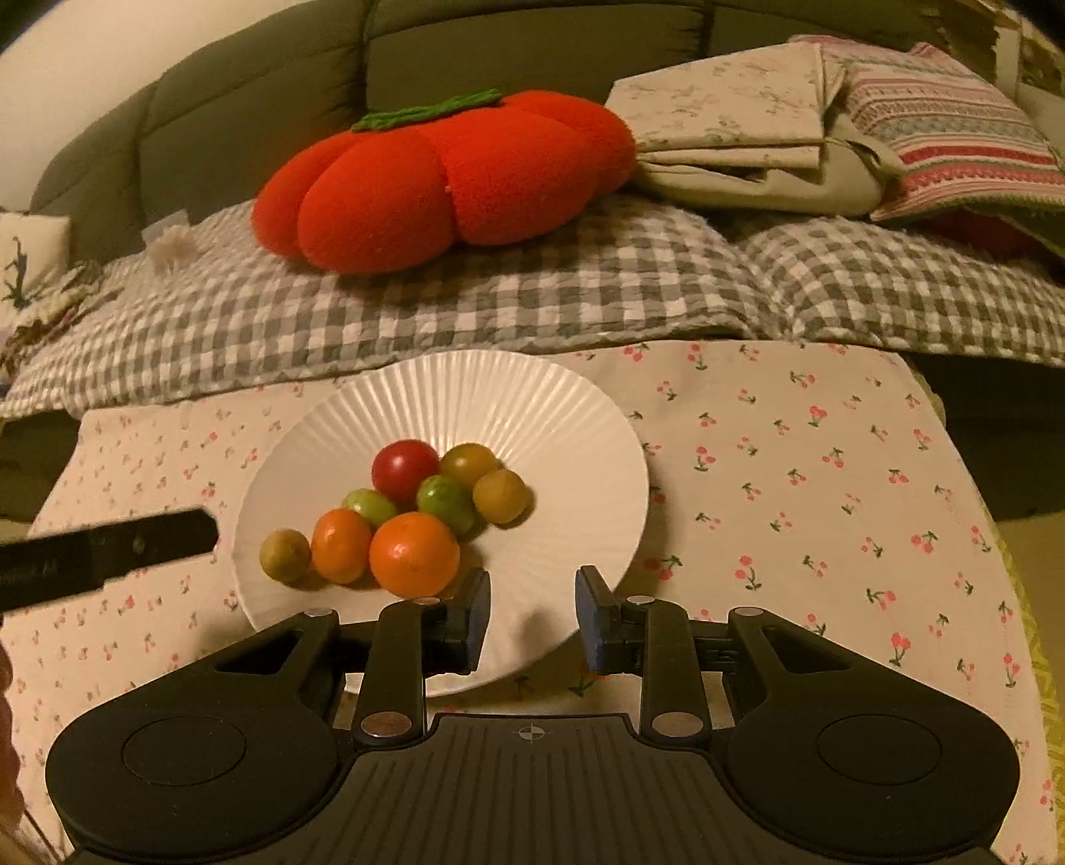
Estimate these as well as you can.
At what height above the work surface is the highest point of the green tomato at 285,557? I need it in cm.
It reaches 4.8 centimeters.
